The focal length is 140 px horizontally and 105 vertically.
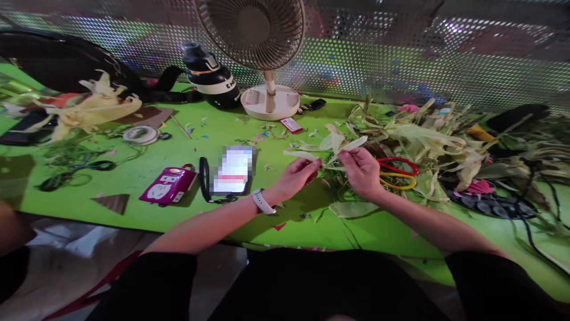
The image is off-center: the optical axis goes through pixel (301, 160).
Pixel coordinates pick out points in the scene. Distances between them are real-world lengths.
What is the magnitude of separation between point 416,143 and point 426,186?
14.1 centimetres

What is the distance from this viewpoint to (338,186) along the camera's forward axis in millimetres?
332

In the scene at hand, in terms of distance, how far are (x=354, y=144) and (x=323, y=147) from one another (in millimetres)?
132

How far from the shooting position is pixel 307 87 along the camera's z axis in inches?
19.75

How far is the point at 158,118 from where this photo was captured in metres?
0.427

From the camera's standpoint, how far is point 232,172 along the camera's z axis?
36.9cm

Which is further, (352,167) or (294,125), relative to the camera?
(294,125)

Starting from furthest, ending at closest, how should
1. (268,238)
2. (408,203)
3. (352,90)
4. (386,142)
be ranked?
(352,90), (386,142), (268,238), (408,203)

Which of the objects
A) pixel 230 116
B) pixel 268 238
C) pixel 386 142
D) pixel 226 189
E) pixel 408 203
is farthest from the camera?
pixel 230 116

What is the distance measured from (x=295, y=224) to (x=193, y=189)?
257 mm

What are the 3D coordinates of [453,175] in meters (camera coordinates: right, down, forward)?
(0.398, 0.052, 0.365)

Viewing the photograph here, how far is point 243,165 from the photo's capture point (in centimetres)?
36.5

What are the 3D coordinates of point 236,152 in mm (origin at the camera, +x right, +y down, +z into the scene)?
(-171, -28, 372)

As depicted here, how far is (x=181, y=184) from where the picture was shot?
1.026 feet

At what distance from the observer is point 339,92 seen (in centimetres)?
49.9

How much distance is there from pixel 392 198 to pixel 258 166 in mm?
304

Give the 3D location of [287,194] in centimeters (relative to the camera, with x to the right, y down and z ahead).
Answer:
(-2.5, 8.0, 24.9)

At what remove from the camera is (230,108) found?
17.80 inches

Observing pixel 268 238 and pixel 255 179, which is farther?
pixel 255 179

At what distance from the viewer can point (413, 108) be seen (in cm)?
48.9

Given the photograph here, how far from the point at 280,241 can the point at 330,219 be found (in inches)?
4.57

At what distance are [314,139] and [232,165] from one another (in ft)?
0.815

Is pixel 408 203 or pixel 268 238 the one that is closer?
pixel 408 203
